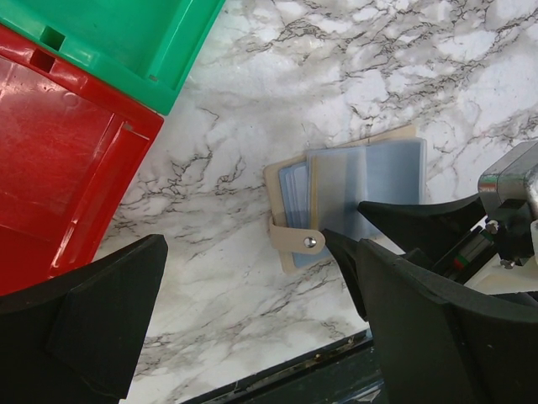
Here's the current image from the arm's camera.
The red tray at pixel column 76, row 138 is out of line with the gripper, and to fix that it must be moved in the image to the right.
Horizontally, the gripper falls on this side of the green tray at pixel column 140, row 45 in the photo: right
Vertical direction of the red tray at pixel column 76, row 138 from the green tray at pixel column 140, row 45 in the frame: down
